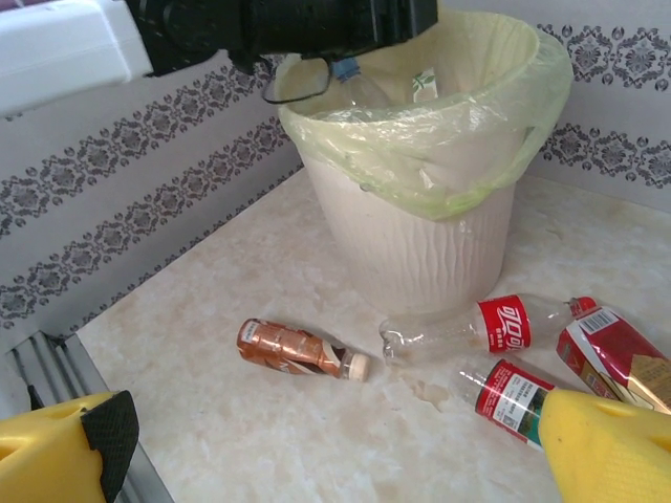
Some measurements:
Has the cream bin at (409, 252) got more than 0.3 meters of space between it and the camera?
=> Yes
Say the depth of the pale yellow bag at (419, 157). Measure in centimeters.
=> 32.8 centimeters.
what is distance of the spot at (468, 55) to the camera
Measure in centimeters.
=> 48.2 centimeters or so.
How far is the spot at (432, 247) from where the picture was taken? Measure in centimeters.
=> 42.8 centimeters or so.
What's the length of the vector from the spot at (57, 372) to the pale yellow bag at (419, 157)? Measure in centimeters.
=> Roughly 63.5 centimeters.
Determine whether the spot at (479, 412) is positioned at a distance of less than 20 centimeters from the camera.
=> No
